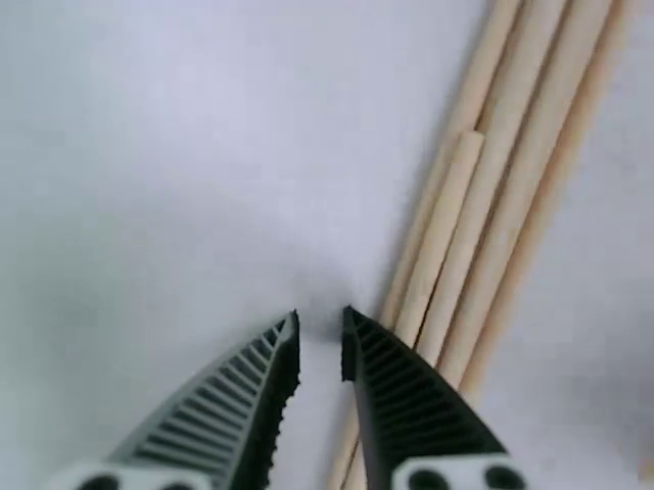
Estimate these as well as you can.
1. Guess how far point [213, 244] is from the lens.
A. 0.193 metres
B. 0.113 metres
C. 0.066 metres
B
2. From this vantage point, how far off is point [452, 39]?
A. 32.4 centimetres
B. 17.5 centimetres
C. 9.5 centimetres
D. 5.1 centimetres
C
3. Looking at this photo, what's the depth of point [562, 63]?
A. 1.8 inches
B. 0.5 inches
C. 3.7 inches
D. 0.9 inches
C
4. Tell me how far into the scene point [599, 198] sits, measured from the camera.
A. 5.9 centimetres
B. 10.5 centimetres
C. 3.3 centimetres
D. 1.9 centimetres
B
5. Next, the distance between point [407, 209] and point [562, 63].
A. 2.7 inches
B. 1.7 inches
B
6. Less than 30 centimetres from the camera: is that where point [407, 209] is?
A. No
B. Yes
B
